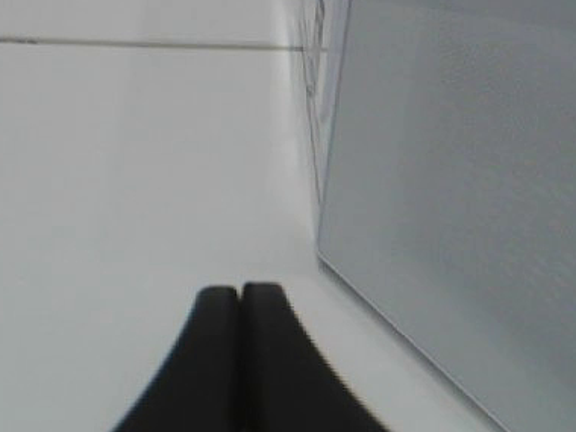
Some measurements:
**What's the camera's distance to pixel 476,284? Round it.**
14 inches

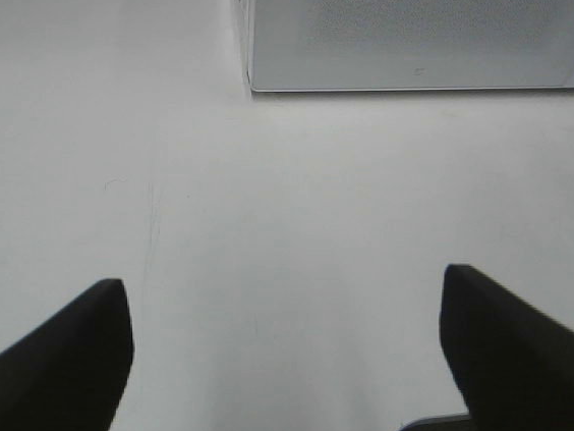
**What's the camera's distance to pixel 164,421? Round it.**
13 inches

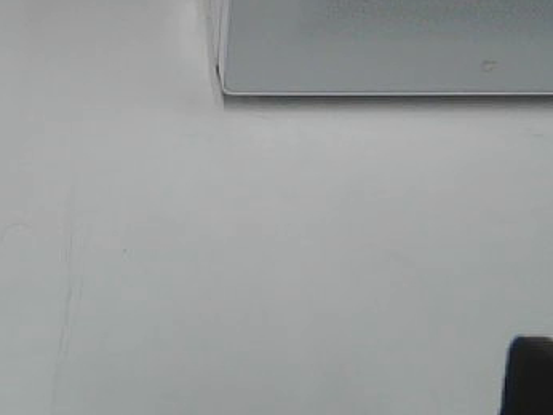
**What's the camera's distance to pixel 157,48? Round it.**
23 inches

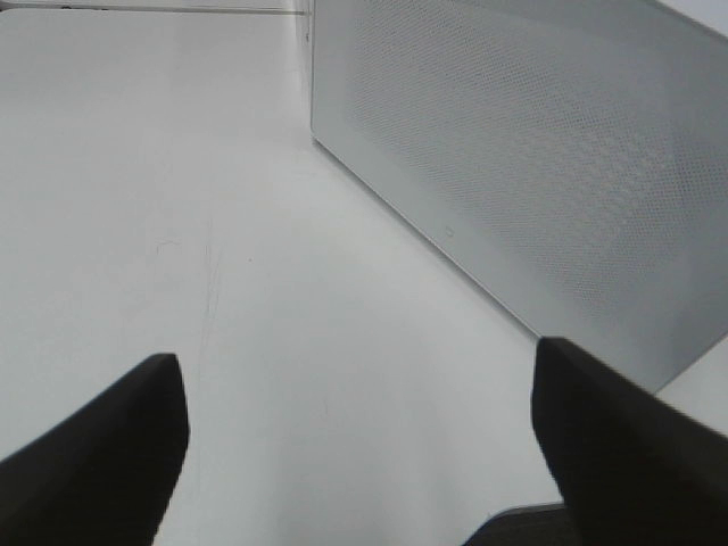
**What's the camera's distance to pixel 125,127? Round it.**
21 inches

